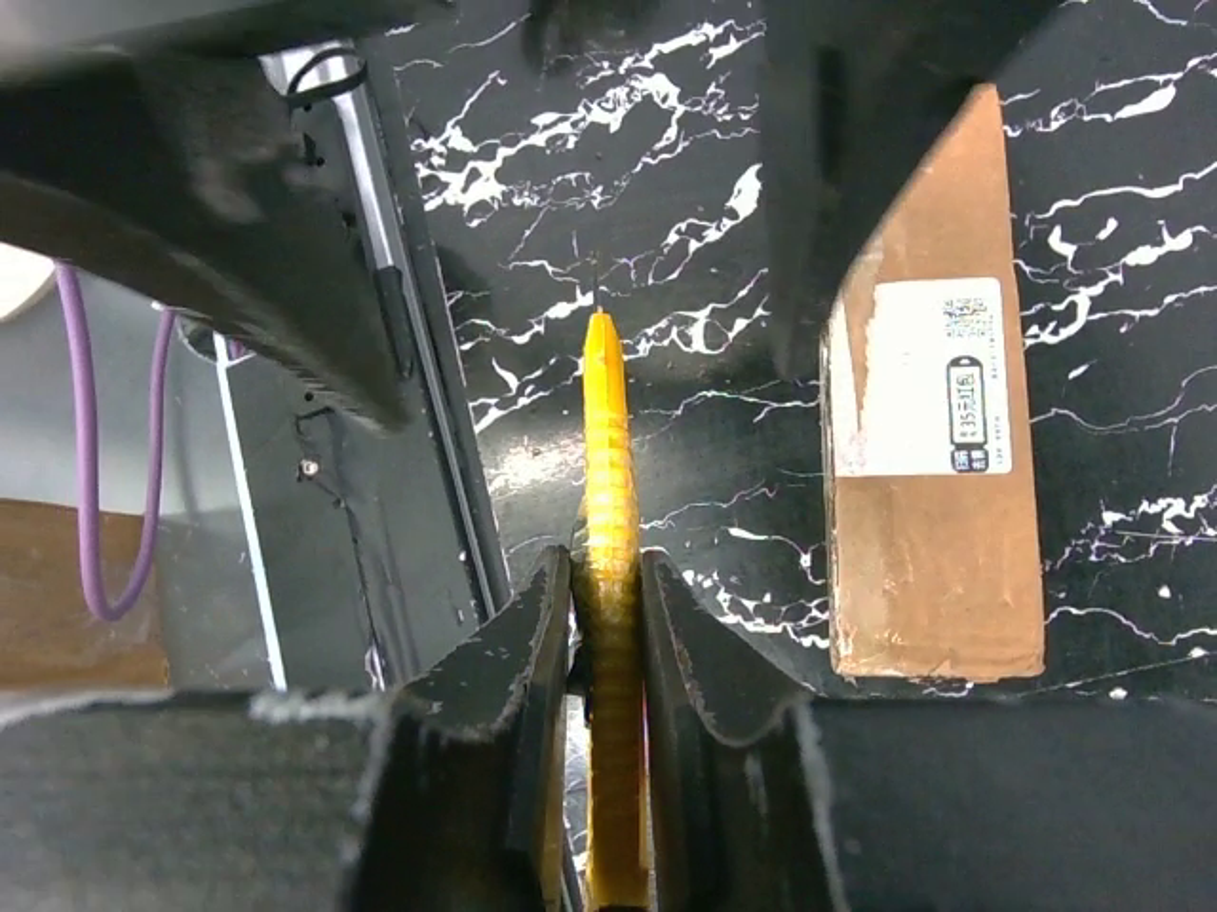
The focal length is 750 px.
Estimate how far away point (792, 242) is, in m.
0.132
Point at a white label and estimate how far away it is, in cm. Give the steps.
Pixel: (932, 417)
Edge pixels: (913, 281), (922, 473)
Apparent size = √((922 - 913)² + (473 - 281)²) = 192 px
Physical size ≈ 7.6 cm
Depth = focal length · physical size / apparent size = 750 · 7.6 / 192 = 29.7 cm
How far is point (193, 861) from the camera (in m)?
0.030
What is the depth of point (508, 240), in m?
0.420
